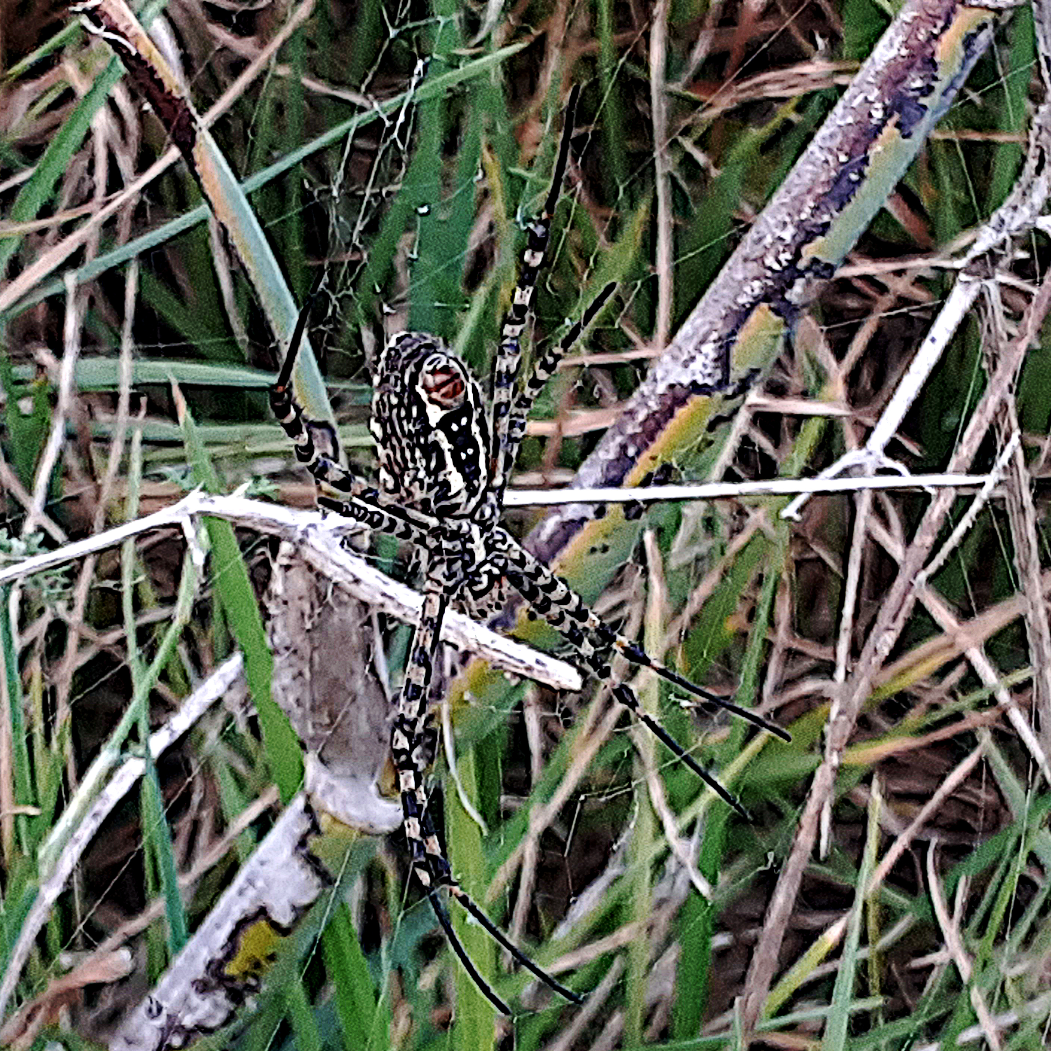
1. Give me the range from the camera to the spider @ (470, 535). Report lengths in inches. Reply in plain English.
I'd estimate 7.2 inches.
2. dist the point at (254, 115) to the spider @ (470, 535), in inches? Reply in plain English.
Around 2.6 inches, point to point.
3. depth from camera for the point at (682, 247)
Report lengths in inches. Reply in plain English.
8.8 inches from the camera.
4. Distance between the point at (1019, 944) and the point at (776, 797) please
Report lengths in inches. Reply in plain English.
About 1.0 inches, straight-line.
5. Tell me the distance from the camera to the point at (1019, 944). Report lengths in inches. Reply in plain English.
Somewhere near 8.6 inches.
6. Where along the depth axis is the point at (254, 115), counting from the camera, in inches? Reply in plain English.
I'd say 9.0 inches.
7. Quick sanity check: the point at (776, 797) more than 4 inches out from the camera?
yes
